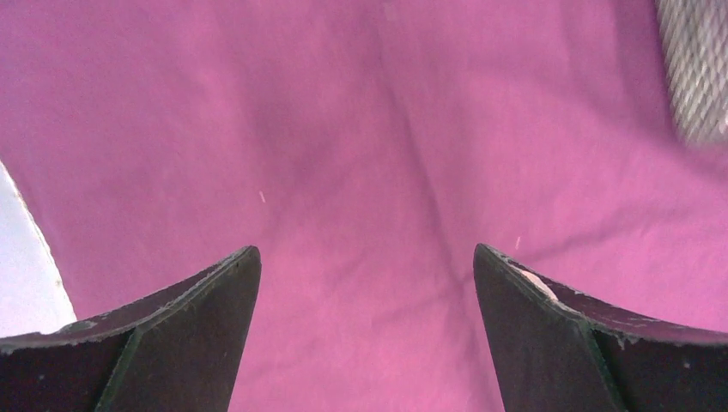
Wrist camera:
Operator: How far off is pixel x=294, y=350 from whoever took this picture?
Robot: 27.3 cm.
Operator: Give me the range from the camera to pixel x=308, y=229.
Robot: 25.8 cm, roughly.
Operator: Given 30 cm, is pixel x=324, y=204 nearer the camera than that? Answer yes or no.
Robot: Yes.
